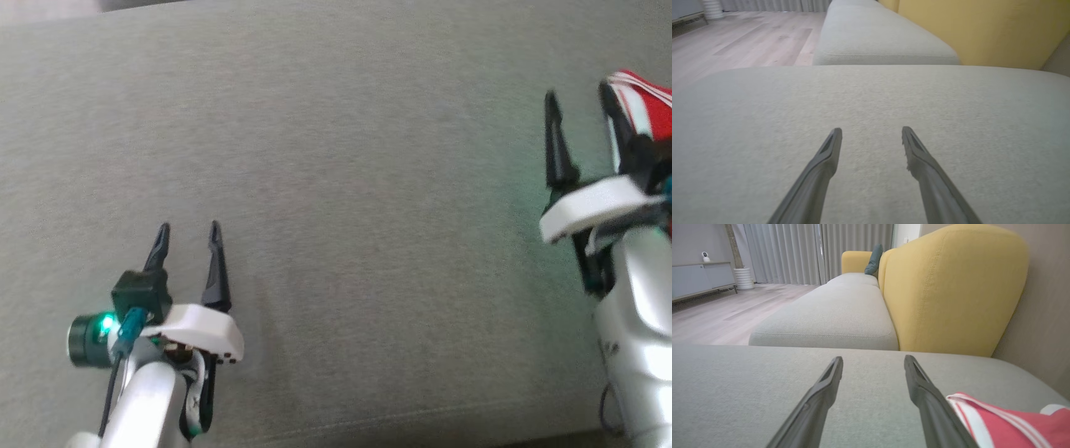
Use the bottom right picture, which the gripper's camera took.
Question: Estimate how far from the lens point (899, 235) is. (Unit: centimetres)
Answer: 245.7 centimetres

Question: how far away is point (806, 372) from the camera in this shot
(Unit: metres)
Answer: 0.282 metres

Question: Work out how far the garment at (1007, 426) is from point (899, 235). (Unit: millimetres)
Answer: 3015 millimetres

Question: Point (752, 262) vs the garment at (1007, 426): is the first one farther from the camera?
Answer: yep

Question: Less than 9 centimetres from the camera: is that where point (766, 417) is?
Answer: nope

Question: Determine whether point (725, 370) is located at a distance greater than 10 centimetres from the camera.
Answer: yep

